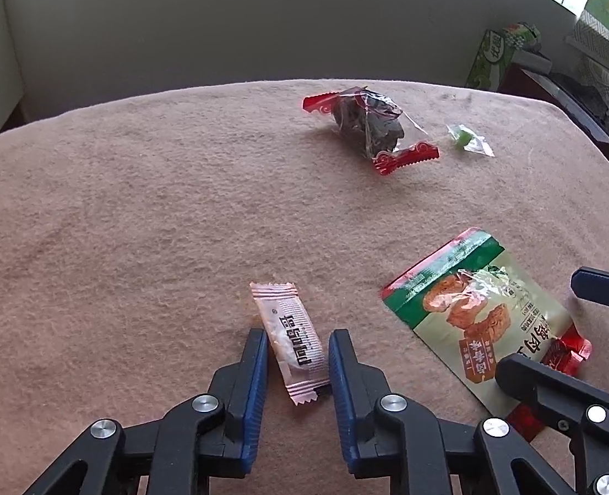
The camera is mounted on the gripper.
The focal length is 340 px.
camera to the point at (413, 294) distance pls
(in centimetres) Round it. It's 15 cm away.
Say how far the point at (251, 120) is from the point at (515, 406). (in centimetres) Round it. Best guess: 22 cm.
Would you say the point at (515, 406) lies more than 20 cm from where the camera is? nope
